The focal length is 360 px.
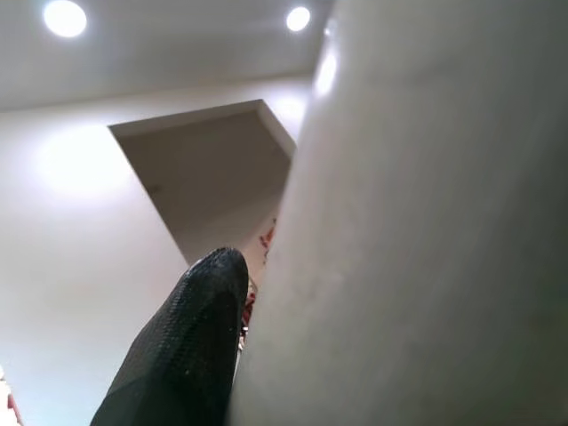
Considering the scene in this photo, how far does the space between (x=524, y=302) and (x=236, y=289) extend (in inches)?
1.81

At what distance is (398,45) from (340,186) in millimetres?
35

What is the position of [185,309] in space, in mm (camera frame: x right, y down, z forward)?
(-19, 18, 69)

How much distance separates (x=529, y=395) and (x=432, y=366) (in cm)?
1.3

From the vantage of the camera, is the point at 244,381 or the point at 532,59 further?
the point at 244,381

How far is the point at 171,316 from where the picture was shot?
73 mm

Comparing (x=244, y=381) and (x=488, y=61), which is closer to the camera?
(x=488, y=61)

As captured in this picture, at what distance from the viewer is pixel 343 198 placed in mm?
60

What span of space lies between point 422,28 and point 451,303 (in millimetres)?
50

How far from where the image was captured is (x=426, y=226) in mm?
52

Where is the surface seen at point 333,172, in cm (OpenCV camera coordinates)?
(1.0, -0.8, 7.2)

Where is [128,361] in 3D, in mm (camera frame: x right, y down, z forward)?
(-30, 29, 71)

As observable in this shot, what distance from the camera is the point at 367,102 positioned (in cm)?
7.0

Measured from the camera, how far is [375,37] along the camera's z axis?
0.089 metres

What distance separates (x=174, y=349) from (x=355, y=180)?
0.157 ft

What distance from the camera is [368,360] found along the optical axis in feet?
0.188

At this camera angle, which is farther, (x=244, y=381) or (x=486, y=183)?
(x=244, y=381)

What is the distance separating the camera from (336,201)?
62 millimetres

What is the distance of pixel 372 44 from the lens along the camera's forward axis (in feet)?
0.291

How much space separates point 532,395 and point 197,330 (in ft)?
0.185

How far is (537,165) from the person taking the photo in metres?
0.039
